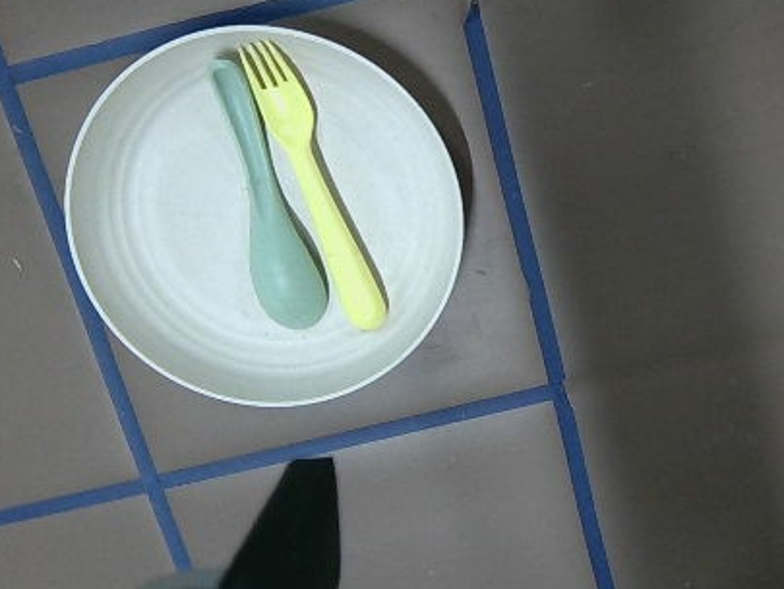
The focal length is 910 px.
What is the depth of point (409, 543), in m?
0.55
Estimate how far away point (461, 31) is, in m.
0.47
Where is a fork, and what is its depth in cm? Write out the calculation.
Position in the image: (283, 101)
Edge pixels: (258, 41), (378, 326)
Size in the image = √((378 - 258)² + (326 - 41)²) = 309 px
Actual size ≈ 16.4 cm
Depth = focal length · actual size / size in the image = 910 · 16.4 / 309 = 48.3 cm
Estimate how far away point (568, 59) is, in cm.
47.5
